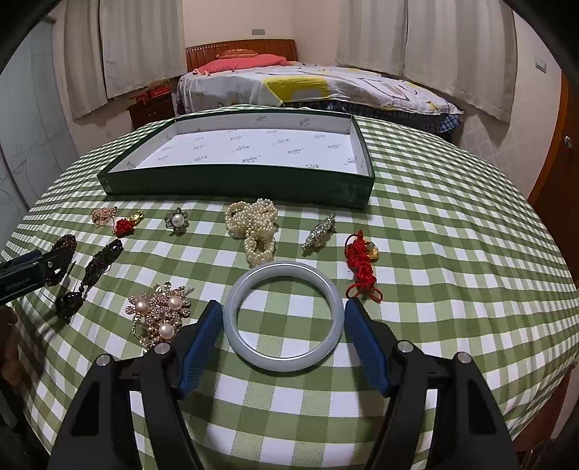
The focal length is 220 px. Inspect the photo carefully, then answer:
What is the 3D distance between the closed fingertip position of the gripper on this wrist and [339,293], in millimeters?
35

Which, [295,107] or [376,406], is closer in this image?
[376,406]

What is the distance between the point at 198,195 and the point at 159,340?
0.145 metres

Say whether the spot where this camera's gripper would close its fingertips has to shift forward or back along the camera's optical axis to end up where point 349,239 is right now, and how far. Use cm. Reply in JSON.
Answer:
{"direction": "forward", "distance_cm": 3.2}

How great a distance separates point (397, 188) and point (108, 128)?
8.889 feet

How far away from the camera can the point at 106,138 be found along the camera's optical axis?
1.629 meters

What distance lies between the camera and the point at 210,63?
1522mm

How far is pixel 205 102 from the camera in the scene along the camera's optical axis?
97.6 centimetres

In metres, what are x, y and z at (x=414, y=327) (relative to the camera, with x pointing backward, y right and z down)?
(-0.111, 0.081, 0.049)

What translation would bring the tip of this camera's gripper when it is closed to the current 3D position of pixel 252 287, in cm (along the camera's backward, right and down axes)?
(-0.7, -1.9, -1.2)

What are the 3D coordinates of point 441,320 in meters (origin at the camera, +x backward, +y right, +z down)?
(-0.111, 0.103, 0.047)

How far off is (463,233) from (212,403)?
24.4cm

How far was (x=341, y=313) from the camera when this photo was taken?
4.59 inches

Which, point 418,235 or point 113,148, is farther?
point 113,148

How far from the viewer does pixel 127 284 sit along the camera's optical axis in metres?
0.136

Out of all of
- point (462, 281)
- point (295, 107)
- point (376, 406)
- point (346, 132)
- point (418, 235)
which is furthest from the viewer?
point (295, 107)

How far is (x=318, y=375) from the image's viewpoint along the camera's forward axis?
98mm

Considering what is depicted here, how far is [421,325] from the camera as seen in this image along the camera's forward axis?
0.111 m

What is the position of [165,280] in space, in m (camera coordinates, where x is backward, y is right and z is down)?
(-0.140, -0.082, 0.023)

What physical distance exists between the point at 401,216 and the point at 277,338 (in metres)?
0.150

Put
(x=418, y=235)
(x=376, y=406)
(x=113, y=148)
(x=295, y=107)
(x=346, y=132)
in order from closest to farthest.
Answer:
(x=376, y=406), (x=418, y=235), (x=346, y=132), (x=113, y=148), (x=295, y=107)

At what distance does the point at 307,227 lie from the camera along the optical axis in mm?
171

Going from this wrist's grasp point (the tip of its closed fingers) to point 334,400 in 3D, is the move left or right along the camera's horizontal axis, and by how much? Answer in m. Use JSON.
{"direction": "right", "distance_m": 0.024}

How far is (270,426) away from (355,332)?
0.062m

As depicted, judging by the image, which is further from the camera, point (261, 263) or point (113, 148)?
point (113, 148)

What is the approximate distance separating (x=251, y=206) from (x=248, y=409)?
0.135 metres

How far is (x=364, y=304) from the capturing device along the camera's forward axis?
125 mm
